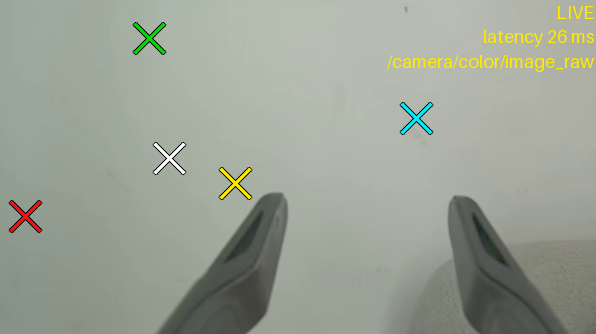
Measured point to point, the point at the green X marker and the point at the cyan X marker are 0.353 meters apart.
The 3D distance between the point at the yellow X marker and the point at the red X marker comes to 0.326 meters.
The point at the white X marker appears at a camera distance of 0.609 meters.
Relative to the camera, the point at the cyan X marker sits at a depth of 0.534 meters.
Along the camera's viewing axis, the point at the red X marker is 0.676 meters out.
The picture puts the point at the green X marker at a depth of 0.555 meters.
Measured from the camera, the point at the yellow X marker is 0.608 meters away.
